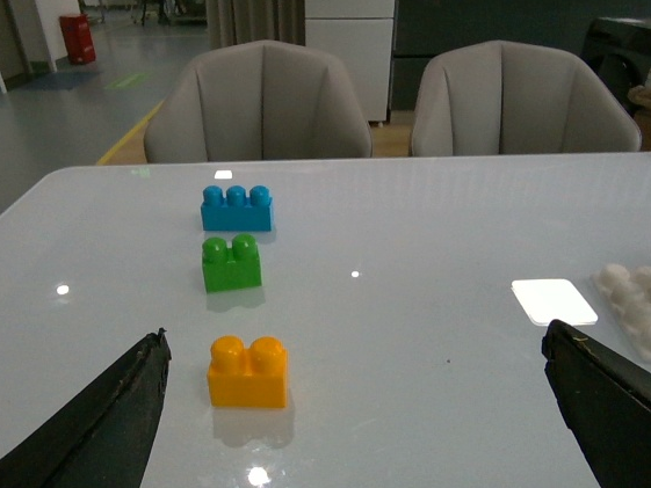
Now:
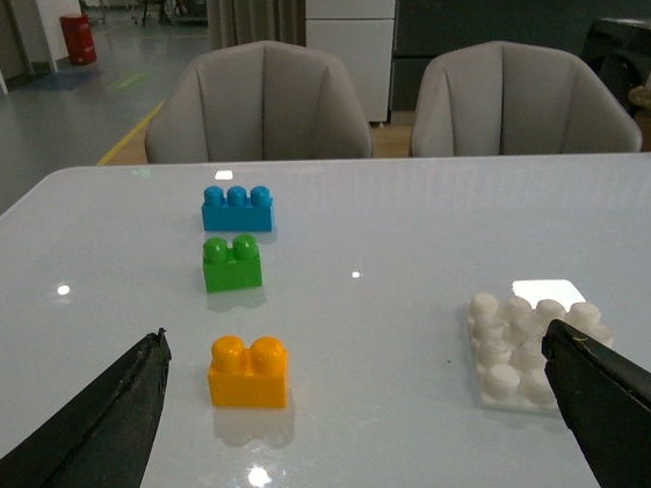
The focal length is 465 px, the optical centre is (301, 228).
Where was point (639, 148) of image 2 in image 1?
[639, 148]
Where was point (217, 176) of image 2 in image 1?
[216, 176]
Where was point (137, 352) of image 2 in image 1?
on the gripper
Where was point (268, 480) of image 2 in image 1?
[268, 480]
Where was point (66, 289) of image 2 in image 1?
[65, 289]
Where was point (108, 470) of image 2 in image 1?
on the gripper
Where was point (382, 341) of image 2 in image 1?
[382, 341]
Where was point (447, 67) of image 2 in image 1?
[446, 67]
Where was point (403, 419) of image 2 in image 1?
[403, 418]
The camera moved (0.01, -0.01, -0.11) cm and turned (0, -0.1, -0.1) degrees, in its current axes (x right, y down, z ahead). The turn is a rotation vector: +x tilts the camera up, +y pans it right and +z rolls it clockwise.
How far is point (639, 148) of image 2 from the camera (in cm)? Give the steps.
In image 1: (639, 148)
Lens distortion: small
Without the rotation = (639, 148) rotated by (0, 0.1, 0.1) degrees = (640, 148)
Parallax in x = 640 − 639 = 1 px, too small to triangulate
Depth by eye ≈ 96.9 cm
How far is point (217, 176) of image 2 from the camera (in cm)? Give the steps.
In image 1: (216, 176)
Lens distortion: small
Without the rotation = (216, 176) rotated by (0, 0.1, 0.1) degrees = (217, 176)
Parallax in x = 217 − 217 = 0 px, too small to triangulate
Depth by eye ≈ 83.9 cm
